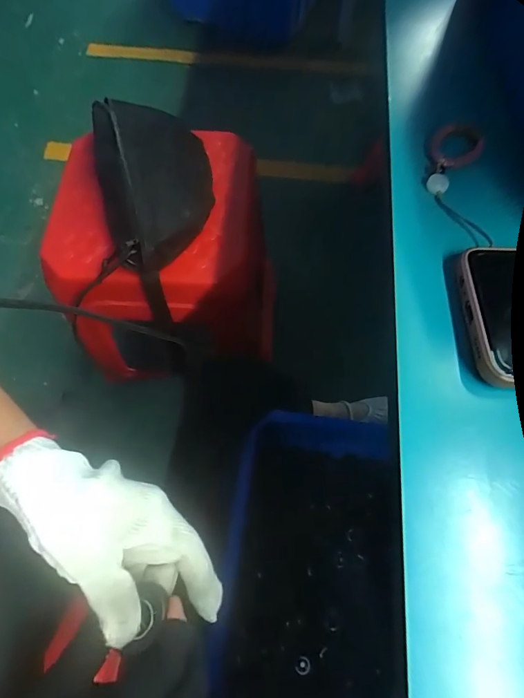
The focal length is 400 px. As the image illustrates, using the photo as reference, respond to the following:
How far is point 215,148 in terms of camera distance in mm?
620

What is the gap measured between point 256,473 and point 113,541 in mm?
527

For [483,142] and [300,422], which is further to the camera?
[300,422]

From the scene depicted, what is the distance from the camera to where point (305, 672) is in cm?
59.3

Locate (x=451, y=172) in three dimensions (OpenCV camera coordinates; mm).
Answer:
(124, -116, 262)

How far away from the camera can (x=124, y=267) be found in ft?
1.620

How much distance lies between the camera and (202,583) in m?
0.262

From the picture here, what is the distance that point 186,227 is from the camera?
0.505 meters

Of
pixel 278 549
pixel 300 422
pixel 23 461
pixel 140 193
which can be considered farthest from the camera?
pixel 278 549

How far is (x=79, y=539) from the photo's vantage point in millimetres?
227

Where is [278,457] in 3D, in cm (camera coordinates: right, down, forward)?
(3.1, 21.1, 77.0)

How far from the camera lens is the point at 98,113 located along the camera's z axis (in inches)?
21.47

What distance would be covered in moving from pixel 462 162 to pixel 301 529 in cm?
60.2

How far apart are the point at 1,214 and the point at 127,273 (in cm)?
93.5

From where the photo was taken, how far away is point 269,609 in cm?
62.4

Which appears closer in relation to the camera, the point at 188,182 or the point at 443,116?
the point at 443,116

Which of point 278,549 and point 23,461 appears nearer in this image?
point 23,461

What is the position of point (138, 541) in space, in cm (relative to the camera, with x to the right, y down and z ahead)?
(-7.7, 12.0, 24.7)

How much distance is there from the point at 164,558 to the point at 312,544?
0.475 m

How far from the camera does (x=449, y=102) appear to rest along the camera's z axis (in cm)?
27.7

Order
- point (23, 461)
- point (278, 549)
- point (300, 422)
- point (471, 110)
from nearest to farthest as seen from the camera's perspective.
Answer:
point (23, 461) < point (471, 110) < point (300, 422) < point (278, 549)

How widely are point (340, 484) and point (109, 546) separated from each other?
21.78 inches

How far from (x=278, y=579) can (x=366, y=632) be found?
0.493ft
